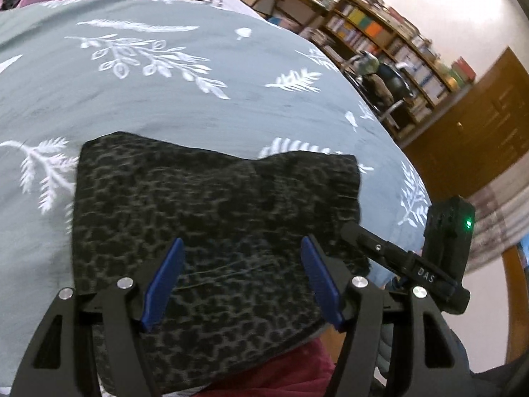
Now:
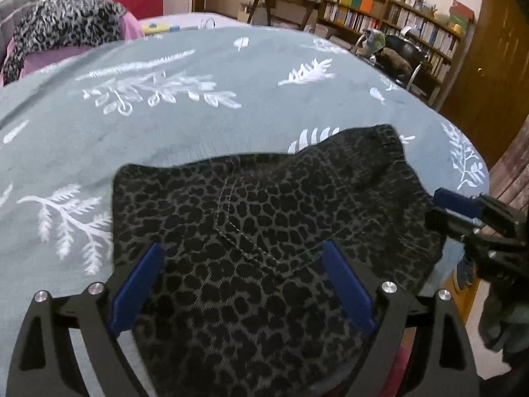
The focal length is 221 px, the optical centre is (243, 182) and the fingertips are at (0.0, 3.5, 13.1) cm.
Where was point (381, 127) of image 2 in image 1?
[343, 156]
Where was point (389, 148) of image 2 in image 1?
[344, 176]
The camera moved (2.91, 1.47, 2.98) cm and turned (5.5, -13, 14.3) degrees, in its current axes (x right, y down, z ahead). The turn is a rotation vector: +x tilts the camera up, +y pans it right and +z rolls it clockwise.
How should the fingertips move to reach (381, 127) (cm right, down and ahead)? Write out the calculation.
In image 1: (343, 156)
Lens distortion: too large to triangulate
Estimated depth ≈ 21.3 cm
Right of the camera ≈ 15.9 cm
Down from the camera ≈ -6.2 cm
Offset = (right, down, depth) - fingertips = (15.9, -6.2, 21.3) - (0.0, 3.5, 13.1) = (15.9, -9.7, 8.2) cm
Is that point where the fingertips would close? no
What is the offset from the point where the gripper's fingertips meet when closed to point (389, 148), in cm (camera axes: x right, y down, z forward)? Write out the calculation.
In image 1: (344, 176)
Lens distortion: too large to triangulate
Estimated depth ≈ 19.9 cm
Right of the camera ≈ 15.8 cm
Down from the camera ≈ -3.6 cm
Offset = (right, down, depth) - fingertips = (15.8, -3.6, 19.9) - (0.0, 3.5, 13.1) = (15.8, -7.1, 6.8) cm
Is that point where the fingertips would close? no
